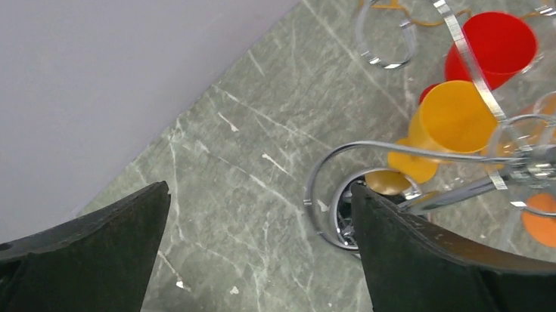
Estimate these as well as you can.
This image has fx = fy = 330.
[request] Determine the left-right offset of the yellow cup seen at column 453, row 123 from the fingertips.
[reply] Best guess: 23.3 cm right.
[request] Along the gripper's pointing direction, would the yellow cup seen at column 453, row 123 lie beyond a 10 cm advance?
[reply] yep
